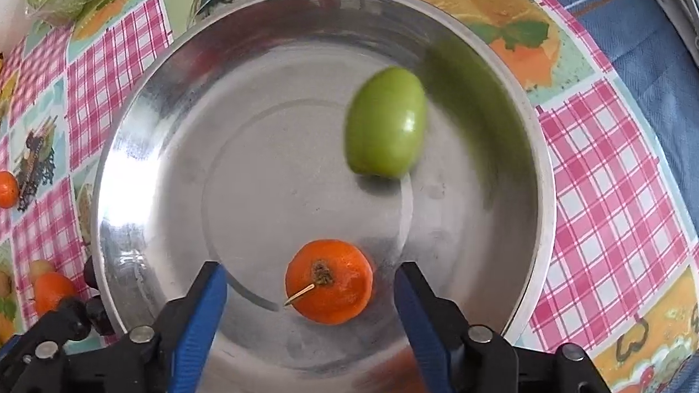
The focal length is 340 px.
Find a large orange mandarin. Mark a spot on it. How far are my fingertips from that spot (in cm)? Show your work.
Where the fingertips would meet: at (310, 275), depth ~ 12.9 cm
Large orange mandarin: at (341, 274), depth ~ 13.0 cm
Ahead = object depth - fingertip depth = 13.0 - 12.9 = 0.1 cm
Right of the fingertips ~ 1.2 cm
Down from the fingertips ~ 0.0 cm
Total distance = sqrt(ahead**2 + right**2 + down**2) = sqrt(0.1**2 + 1.2**2 + 0.0**2) = 1.2 cm
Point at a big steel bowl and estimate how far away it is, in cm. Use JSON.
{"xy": [221, 162], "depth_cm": 19.2}
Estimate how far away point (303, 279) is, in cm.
13.4
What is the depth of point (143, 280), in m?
0.174
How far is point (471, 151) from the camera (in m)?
0.152
